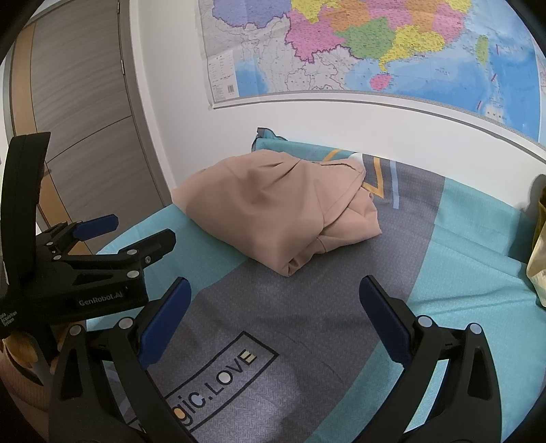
Operator: Distance between pixel (334, 192) and pixel (228, 140) please
A. 46 centimeters
B. 29 centimeters
Robot: A.
Operator: What's the z-distance of pixel (147, 171) from the camera?
A. 110 centimeters
B. 75 centimeters
Robot: A.
Operator: Find the depth of pixel (281, 338).
A. 9 centimeters
B. 17 centimeters
C. 5 centimeters
Robot: B.
Operator: Distance from camera: which is greater, pixel (129, 174) or pixel (188, 73)?
A. pixel (129, 174)
B. pixel (188, 73)
Robot: A.
Operator: Pixel (334, 192) is it farther from camera than pixel (228, 140)?
A. Yes
B. No
Robot: B.
Operator: Is pixel (178, 215) more than 74 centimeters from where the picture was taken?
A. No
B. Yes
Robot: A.
